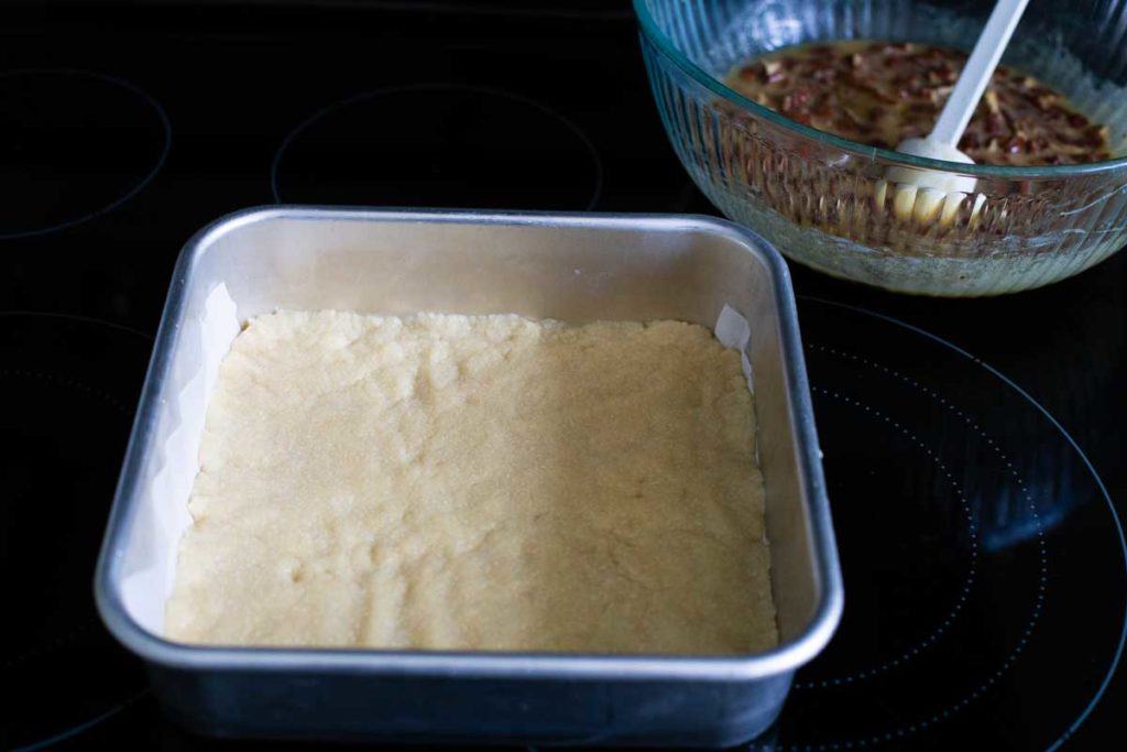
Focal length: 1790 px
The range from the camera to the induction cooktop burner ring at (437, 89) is 33.1 in.
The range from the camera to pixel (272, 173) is 31.2 in.
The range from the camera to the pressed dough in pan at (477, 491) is 25.8 in.
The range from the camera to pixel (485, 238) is 27.0 in.
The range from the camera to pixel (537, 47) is 34.2 in.
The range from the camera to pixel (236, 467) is 25.7 in.
